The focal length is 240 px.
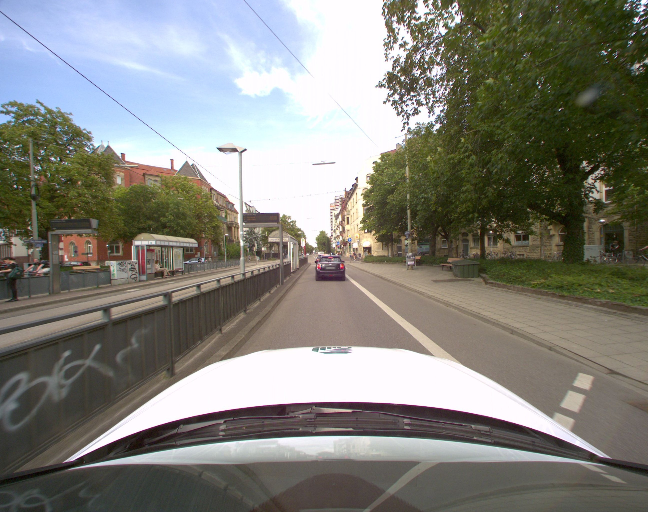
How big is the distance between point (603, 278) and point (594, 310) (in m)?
1.95

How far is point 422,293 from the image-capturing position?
8868 mm

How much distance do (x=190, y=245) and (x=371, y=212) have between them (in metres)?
20.7

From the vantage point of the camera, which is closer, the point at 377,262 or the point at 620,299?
the point at 620,299

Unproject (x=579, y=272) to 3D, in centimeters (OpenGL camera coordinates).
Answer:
(784, -56, -757)

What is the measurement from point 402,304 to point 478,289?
3387 mm

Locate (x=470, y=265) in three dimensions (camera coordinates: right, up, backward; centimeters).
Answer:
(684, -53, -1168)

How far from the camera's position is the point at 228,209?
6368 cm

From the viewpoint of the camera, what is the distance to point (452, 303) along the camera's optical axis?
6984mm

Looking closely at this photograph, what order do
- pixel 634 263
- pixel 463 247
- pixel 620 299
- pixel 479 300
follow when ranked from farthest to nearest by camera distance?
1. pixel 463 247
2. pixel 634 263
3. pixel 479 300
4. pixel 620 299

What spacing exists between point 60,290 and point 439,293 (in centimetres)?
1584

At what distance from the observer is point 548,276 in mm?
7632

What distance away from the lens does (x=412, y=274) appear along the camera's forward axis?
14821mm

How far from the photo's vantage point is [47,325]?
227 inches

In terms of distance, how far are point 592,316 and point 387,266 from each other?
18.3m

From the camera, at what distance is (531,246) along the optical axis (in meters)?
29.6

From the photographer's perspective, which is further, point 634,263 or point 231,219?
point 231,219

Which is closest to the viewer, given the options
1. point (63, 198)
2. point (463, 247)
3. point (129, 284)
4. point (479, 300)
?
point (479, 300)

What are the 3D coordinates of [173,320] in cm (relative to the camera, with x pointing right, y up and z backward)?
(-183, -76, -286)

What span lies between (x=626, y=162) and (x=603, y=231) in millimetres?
25416

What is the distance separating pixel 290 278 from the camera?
1350cm

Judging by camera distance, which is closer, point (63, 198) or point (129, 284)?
point (129, 284)

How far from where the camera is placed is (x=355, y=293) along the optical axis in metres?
9.22
